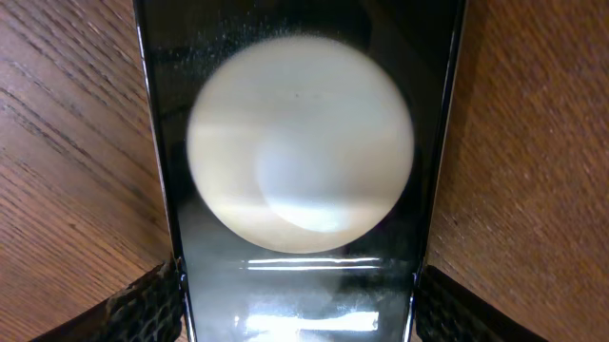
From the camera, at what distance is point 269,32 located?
0.074 metres

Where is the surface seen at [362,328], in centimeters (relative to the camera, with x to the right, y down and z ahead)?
(1.8, 5.1, 9.9)

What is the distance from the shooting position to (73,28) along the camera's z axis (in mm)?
77

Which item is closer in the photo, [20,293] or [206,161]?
[206,161]

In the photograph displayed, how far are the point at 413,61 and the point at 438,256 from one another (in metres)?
0.062

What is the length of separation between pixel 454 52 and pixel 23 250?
139 mm

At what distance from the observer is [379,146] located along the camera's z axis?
0.264 feet

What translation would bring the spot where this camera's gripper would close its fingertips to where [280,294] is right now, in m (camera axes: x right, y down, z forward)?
(-0.007, 0.005, 0.002)

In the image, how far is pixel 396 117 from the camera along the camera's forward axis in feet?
0.259

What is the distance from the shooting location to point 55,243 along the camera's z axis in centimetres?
9.6

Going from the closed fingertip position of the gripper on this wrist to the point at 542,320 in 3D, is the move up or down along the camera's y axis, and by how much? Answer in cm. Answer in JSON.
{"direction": "down", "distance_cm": 2.0}

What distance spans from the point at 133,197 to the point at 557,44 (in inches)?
4.91

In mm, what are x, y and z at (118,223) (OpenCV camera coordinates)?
(-57, 16, 94)

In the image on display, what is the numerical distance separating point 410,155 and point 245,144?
43 mm

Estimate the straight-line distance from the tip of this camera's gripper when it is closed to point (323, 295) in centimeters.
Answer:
0.9

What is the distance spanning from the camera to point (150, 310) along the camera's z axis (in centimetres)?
7.3

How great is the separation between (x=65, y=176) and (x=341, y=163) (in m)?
0.080

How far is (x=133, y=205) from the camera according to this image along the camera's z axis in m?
0.092

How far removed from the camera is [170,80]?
0.079 m

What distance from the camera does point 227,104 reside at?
0.253 feet

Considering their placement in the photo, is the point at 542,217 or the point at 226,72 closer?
the point at 226,72

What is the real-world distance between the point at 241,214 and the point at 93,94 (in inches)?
2.00

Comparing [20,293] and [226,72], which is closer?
[226,72]

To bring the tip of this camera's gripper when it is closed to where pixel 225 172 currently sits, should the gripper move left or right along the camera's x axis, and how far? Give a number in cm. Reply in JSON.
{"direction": "left", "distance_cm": 2.0}

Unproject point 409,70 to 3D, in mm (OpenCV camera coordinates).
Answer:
(27, -26, 78)
